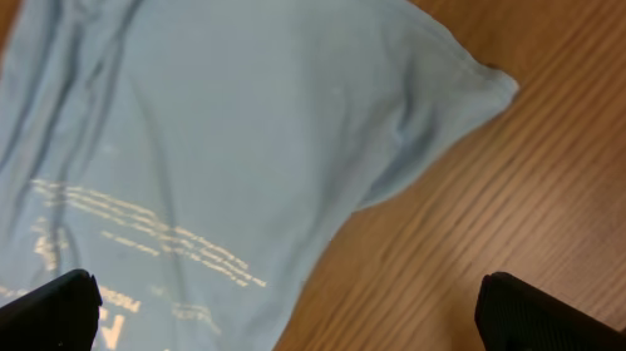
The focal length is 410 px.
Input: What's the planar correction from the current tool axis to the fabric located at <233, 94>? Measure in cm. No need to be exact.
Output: 4cm left / 3cm down
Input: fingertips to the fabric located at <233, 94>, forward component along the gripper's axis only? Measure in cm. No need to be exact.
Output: 24cm
